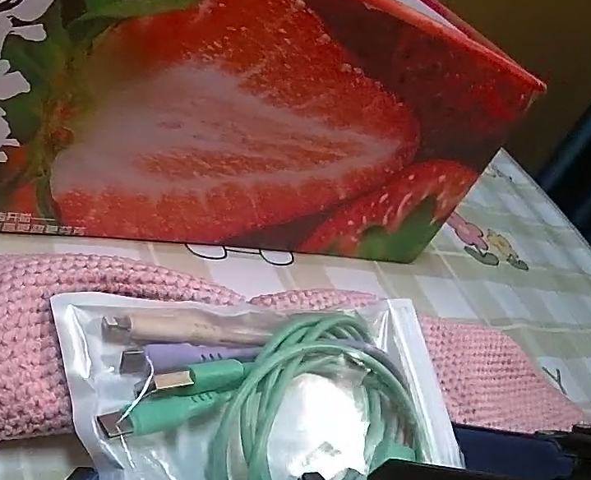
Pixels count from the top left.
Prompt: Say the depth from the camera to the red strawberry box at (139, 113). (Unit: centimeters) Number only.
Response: 20.1

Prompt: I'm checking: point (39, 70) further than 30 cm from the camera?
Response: no

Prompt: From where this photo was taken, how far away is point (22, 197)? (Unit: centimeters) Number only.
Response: 20.3

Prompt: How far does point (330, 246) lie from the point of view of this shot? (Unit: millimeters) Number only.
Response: 303

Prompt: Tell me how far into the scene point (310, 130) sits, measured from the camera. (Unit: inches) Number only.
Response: 9.5

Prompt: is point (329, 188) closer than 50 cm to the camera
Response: yes

